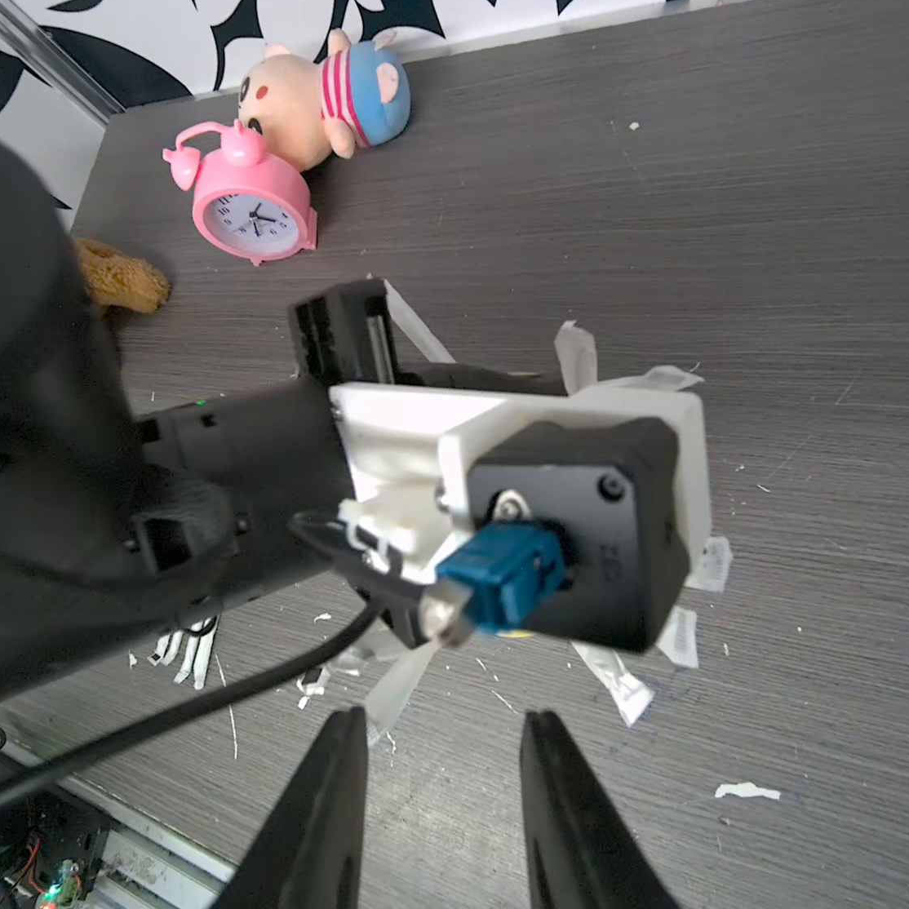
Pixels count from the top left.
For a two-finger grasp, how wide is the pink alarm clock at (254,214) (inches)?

4.0 inches

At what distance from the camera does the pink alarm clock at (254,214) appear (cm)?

50.6 centimetres

